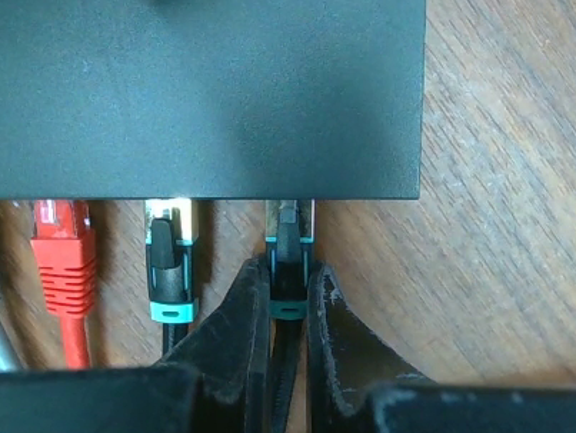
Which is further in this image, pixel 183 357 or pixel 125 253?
pixel 125 253

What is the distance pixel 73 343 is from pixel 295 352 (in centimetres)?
6.0

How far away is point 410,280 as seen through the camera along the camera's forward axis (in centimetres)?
15.0

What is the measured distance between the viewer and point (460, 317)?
15.2 centimetres

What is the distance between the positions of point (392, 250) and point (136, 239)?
0.069m

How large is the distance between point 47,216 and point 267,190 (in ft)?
0.177

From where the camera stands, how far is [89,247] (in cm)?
14.1

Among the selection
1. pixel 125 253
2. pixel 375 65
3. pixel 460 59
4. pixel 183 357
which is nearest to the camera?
pixel 183 357

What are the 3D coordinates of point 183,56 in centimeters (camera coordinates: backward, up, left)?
(-11.2, 3.2, 2.1)

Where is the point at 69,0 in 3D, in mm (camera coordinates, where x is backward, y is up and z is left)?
(-110, 43, 44)

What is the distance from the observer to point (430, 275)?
5.89 inches

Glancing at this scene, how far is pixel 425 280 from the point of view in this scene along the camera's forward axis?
0.150 meters

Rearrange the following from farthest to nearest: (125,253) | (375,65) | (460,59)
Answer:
(125,253), (460,59), (375,65)

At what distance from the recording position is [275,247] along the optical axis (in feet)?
0.436

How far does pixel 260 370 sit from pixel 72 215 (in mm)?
73

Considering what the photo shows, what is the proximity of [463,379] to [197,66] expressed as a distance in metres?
0.111

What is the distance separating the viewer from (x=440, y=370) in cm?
15.7

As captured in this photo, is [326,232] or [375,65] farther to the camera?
[326,232]

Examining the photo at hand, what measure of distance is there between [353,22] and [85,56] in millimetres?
54

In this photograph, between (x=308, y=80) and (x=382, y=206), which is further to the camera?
(x=382, y=206)

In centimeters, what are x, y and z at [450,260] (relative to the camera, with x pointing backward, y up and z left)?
(-14.8, -1.2, -4.3)

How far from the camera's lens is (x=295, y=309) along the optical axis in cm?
13.4

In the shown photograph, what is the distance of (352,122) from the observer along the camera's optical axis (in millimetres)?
113
